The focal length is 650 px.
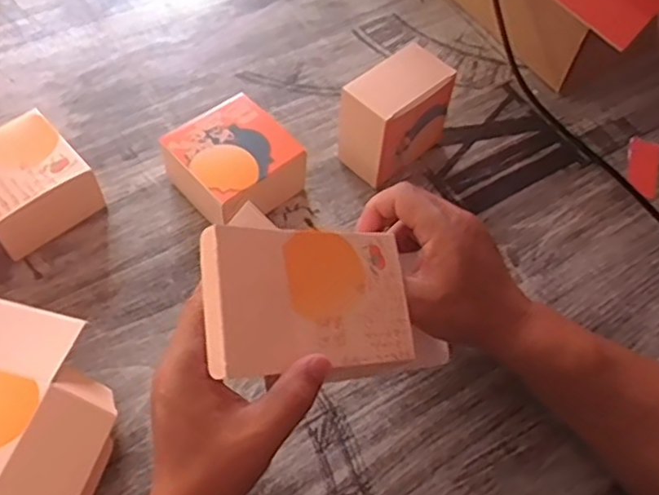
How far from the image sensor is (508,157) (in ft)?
1.994

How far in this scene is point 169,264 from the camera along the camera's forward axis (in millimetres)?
530

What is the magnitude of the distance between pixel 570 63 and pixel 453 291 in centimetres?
33.5

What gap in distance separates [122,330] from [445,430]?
254 mm

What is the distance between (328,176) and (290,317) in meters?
0.234

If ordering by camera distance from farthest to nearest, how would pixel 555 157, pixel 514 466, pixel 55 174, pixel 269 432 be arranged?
pixel 555 157
pixel 55 174
pixel 514 466
pixel 269 432

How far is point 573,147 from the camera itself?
61.9 centimetres

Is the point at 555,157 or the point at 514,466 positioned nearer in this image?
the point at 514,466

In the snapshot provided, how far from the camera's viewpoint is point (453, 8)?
2.375 feet

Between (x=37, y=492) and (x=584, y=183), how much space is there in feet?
1.649

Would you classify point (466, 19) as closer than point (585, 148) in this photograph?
No

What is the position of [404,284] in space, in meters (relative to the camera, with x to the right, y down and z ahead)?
(0.050, 0.024, 0.431)

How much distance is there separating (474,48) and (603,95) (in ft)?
0.461

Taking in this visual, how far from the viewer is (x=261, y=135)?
53.8 centimetres

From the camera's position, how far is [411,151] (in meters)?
0.579

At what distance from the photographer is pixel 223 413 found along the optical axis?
349 mm

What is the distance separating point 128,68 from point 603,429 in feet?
1.739

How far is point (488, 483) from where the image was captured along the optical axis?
0.450 m

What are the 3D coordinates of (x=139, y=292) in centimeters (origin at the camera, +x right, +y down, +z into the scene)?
(-15.1, 3.6, 51.8)

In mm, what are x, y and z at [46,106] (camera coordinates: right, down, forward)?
(-267, -133, 618)

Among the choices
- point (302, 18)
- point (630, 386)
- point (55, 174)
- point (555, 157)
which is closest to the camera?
point (630, 386)

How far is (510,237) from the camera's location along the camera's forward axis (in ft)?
1.855

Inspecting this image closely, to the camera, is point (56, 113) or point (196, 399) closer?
point (196, 399)
